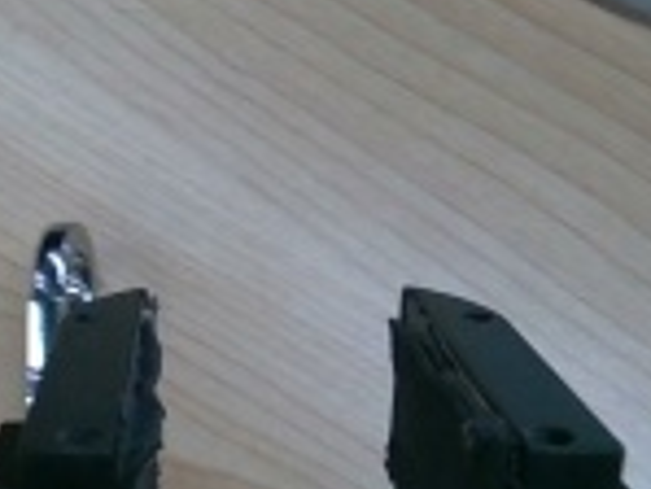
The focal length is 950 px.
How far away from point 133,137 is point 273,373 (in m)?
0.058

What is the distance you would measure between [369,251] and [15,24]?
92 mm

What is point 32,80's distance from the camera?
0.198 m

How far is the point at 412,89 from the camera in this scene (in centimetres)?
20.0

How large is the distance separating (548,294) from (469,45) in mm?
56

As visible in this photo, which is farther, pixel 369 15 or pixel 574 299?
pixel 369 15

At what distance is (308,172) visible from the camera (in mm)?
192

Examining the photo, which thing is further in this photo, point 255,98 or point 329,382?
point 255,98

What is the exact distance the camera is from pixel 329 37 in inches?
8.05

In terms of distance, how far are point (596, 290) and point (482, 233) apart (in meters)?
0.023

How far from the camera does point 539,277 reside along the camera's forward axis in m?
0.185

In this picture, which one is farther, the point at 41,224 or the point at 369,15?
the point at 369,15

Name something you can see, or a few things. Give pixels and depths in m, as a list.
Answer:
- clip (54, 285): 0.159 m

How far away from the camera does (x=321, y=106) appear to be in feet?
0.649

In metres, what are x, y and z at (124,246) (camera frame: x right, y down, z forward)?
(-0.040, 0.000, 0.184)

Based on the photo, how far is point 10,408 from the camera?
0.558 ft

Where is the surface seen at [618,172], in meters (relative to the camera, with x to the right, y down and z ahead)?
(0.056, -0.014, 0.194)

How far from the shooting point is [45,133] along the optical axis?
19.3 centimetres
